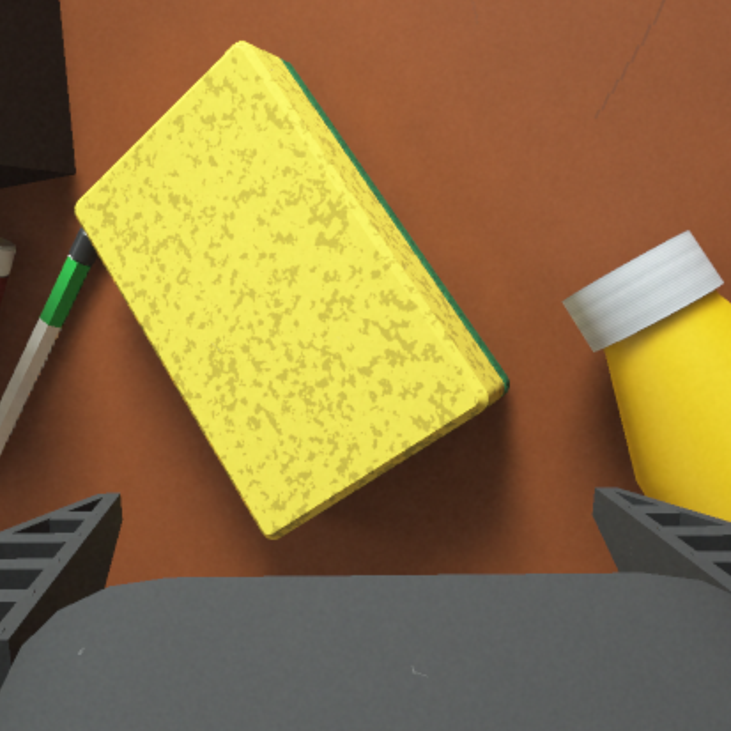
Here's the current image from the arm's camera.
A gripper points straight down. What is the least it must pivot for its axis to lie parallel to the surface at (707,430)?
71 deg
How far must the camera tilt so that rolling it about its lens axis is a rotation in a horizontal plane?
23 deg
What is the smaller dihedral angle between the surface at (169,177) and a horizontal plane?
0 deg
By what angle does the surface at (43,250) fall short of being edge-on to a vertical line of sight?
90 deg
